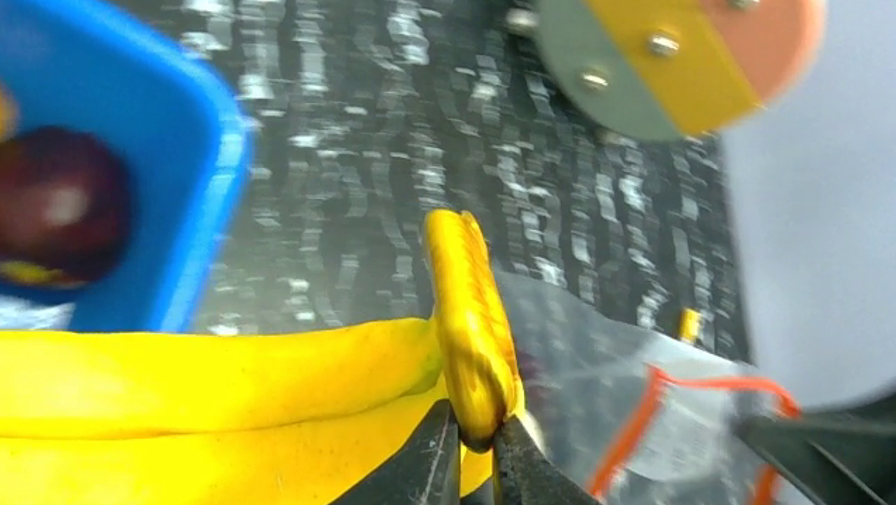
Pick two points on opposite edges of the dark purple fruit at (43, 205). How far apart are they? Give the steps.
Actual span ≈ 7.7 cm
Opposite edges: (43, 127), (43, 285)
Apparent span = 285 - 127 = 158 px
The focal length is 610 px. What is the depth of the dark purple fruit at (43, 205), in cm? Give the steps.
Depth = focal length * actual span / apparent span = 610 * 7.7 / 158 = 29.7 cm
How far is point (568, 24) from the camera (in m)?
0.559
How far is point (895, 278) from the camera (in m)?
0.752
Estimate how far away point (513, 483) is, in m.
0.091
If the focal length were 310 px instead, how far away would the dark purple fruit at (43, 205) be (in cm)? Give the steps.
Depth = focal length * actual span / apparent span = 310 * 7.7 / 158 = 15.1 cm
